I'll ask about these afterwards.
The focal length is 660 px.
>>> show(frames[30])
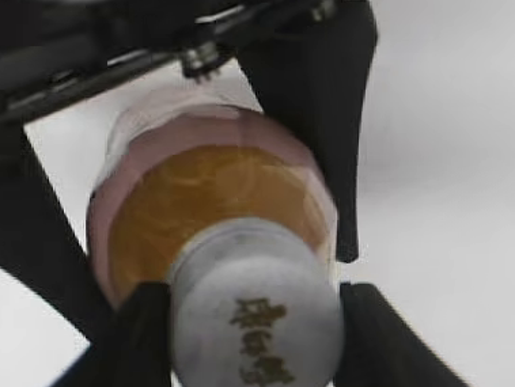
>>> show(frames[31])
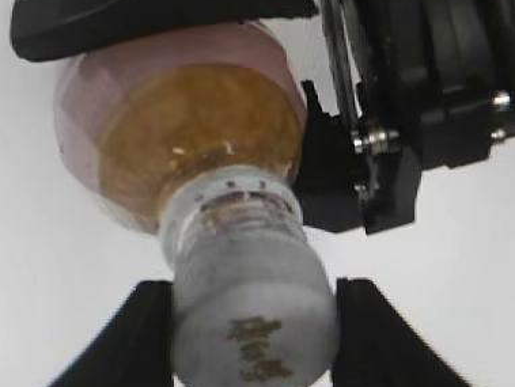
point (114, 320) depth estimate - 10.2 centimeters.
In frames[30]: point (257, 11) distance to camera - 15.3 centimeters.
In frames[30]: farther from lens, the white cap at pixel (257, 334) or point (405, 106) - Point (405, 106).
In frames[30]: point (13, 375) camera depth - 33.2 centimeters.
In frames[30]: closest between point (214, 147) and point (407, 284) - Point (214, 147).
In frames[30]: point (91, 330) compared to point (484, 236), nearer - Point (91, 330).
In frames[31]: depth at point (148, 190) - 15.1 centimeters.
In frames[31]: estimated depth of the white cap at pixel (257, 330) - 10.3 centimeters.
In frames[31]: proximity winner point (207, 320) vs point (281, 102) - Point (207, 320).
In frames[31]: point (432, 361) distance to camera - 9.0 centimeters.
